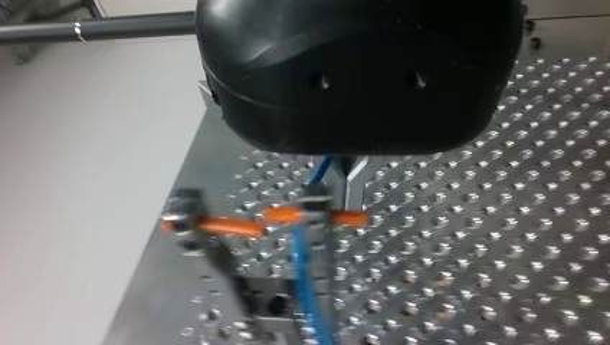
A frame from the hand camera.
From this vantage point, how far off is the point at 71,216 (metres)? 1.316 metres
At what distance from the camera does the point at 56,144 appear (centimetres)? 154.8 centimetres
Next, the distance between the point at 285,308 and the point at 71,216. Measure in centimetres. 138.9 centimetres
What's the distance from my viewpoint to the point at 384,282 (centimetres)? 25.6 centimetres
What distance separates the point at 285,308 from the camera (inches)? 4.8 inches
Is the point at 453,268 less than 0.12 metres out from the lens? no
